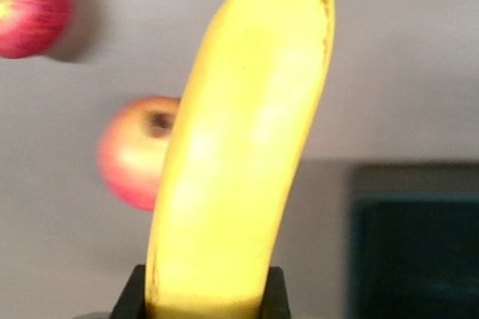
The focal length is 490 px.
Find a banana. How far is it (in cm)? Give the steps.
Position in the image: (256, 79)
Edge pixels: (164, 167), (288, 195)
Apparent size = √((288 - 164)² + (195 - 167)²) = 127 px
Physical size ≈ 3.4 cm
Depth = focal length · physical size / apparent size = 490 · 3.4 / 127 = 13.1 cm
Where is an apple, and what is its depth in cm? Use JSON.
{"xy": [9, 0], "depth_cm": 30.7}
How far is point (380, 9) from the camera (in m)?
0.336
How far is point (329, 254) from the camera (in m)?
0.370
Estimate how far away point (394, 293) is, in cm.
36.7
